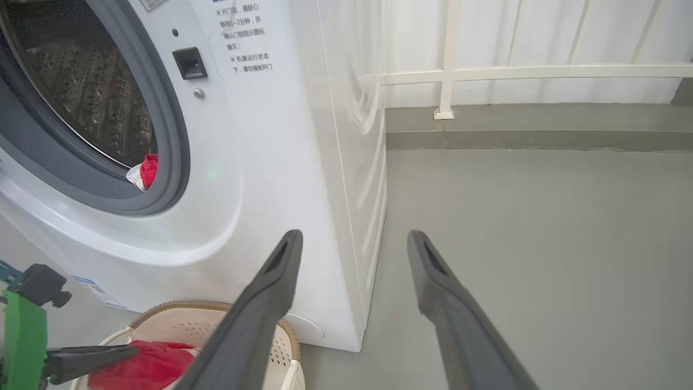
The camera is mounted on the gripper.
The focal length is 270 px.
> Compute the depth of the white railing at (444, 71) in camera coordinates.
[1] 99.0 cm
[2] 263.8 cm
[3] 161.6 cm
[1]
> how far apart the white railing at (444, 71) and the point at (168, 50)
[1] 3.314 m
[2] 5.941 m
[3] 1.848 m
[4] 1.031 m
[4]
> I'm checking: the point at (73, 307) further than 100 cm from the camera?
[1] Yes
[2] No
[2]
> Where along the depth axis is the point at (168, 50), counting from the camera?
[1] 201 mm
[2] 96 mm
[1]
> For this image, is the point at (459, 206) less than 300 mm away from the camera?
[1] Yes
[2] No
[2]
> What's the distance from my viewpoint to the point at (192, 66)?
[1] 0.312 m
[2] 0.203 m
[2]
